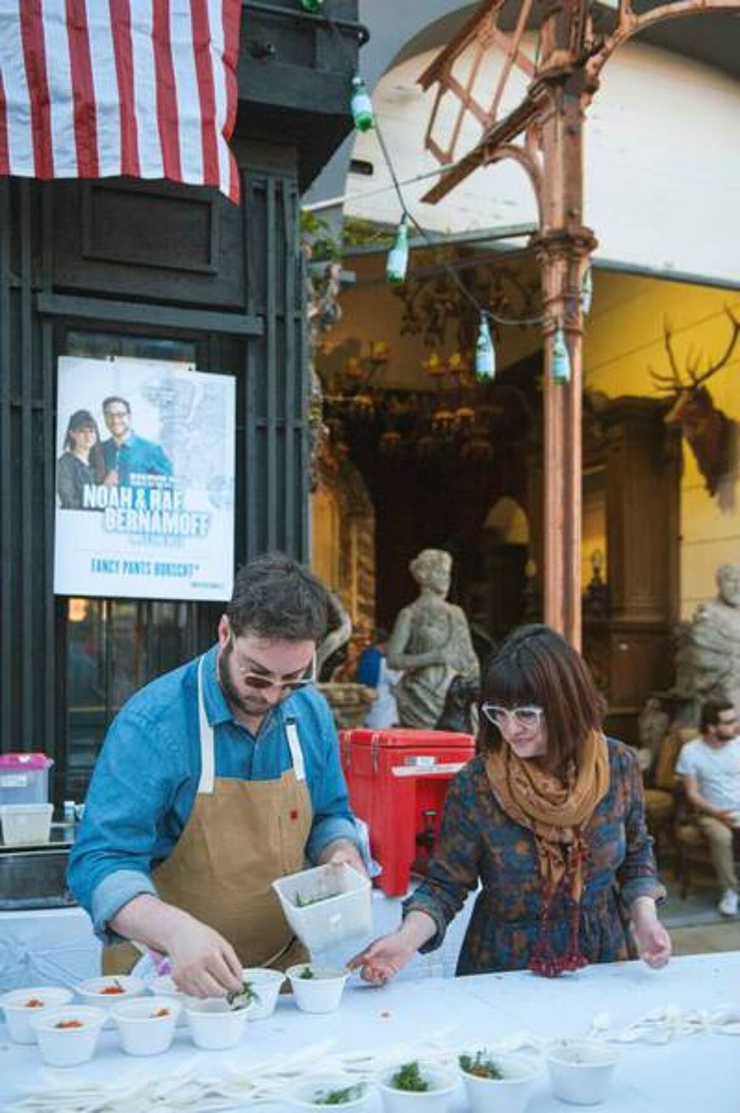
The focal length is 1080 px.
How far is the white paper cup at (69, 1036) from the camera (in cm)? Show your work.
Edge pixels: (34, 1029), (103, 1029)
Real size ≈ 12.4 cm
Size in the image = 103 - 34 = 69 px
Depth = focal length × real size / size in the image = 1080 × 12.4 / 69 = 194.1 cm
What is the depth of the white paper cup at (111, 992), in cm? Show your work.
Edge pixels: (82, 1000), (145, 980)
Real size ≈ 13.7 cm
Size in the image = √((145 - 82)² + (1000 - 980)²) = 66 px
Depth = focal length × real size / size in the image = 1080 × 13.7 / 66 = 224.2 cm
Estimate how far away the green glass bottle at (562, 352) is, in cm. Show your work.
Edge pixels: (560, 328), (560, 384)
Real size ≈ 33.8 cm
Size in the image = 384 - 328 = 56 px
Depth = focal length × real size / size in the image = 1080 × 33.8 / 56 = 651.9 cm
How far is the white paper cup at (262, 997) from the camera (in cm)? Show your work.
Edge pixels: (263, 967), (263, 1019)
Real size ≈ 10.6 cm
Size in the image = 1019 - 967 = 52 px
Depth = focal length × real size / size in the image = 1080 × 10.6 / 52 = 220.2 cm
